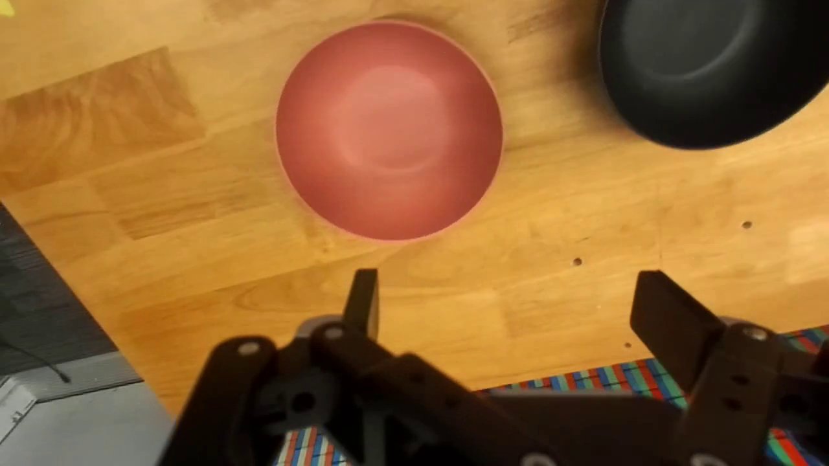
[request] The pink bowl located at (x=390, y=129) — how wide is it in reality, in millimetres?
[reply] 173 mm wide.
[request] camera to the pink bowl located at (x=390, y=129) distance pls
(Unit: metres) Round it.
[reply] That's 0.42 m.
